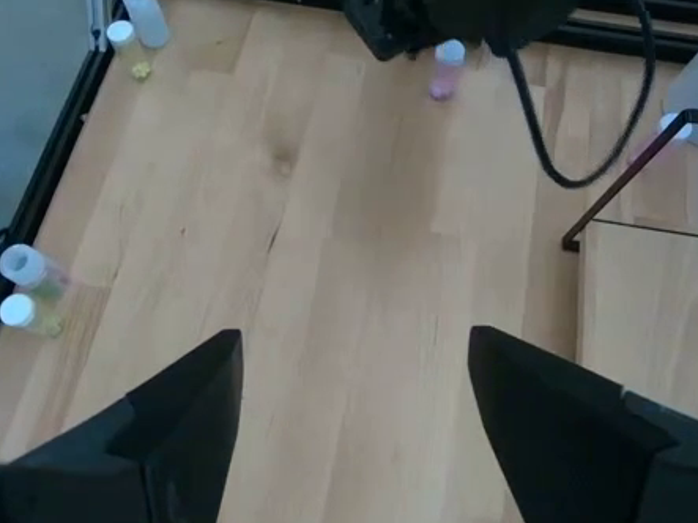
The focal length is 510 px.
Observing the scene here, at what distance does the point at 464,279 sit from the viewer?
482 mm

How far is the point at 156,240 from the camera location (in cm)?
48.8

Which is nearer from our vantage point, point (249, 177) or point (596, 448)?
point (596, 448)

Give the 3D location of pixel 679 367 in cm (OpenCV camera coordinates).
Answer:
(25.7, 8.3, 41.5)

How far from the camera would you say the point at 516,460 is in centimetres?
9.3

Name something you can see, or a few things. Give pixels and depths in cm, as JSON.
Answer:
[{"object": "shelf", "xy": [694, 326], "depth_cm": 42.6}]

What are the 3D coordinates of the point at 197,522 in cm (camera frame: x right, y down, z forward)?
(-2.3, 3.9, 7.4)

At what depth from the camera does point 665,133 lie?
356 millimetres

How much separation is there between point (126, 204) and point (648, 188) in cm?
51.8

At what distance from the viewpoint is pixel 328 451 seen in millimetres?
427

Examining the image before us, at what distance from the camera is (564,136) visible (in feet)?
1.76

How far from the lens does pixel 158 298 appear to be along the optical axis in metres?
0.47

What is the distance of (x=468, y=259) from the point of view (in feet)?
1.61

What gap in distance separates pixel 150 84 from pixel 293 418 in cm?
39.1

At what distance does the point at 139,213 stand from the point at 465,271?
324mm

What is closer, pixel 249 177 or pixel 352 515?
pixel 352 515

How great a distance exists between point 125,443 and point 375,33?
360 millimetres

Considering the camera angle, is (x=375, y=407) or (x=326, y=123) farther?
(x=326, y=123)
